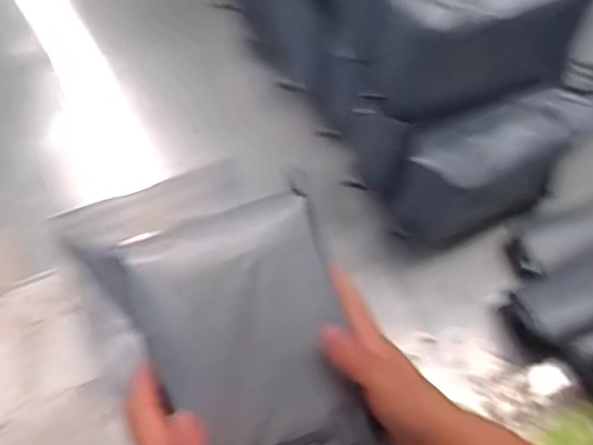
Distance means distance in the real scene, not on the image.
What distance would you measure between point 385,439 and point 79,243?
0.394 m

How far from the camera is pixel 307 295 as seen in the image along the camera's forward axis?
1.473 feet

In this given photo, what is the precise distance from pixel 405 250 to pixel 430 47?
218mm

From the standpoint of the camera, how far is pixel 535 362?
0.656m

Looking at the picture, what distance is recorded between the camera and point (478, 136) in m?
0.643

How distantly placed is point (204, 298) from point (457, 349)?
0.331 meters

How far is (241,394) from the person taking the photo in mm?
433

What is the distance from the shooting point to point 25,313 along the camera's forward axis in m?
0.677

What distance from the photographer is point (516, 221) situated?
2.397 ft

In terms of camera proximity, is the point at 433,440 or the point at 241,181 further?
the point at 241,181

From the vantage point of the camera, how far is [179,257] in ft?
1.408

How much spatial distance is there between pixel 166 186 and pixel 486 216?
333 millimetres

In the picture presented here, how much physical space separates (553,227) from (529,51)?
0.184m

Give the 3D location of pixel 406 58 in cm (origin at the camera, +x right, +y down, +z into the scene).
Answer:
(10.0, -14.5, 62.4)

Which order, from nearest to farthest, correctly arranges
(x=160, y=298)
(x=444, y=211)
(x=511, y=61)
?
(x=160, y=298) < (x=511, y=61) < (x=444, y=211)

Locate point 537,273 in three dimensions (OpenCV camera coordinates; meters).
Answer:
(0.242, 0.052, 0.674)

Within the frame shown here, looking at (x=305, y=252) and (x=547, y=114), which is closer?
(x=305, y=252)

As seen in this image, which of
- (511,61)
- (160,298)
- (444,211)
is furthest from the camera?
(444,211)

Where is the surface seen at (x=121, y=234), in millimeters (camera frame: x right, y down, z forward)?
(-176, 14, 714)

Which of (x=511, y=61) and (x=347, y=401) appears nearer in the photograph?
(x=347, y=401)

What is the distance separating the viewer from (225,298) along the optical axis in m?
0.436

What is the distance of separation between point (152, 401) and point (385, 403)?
0.481 ft

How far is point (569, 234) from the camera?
0.677 m
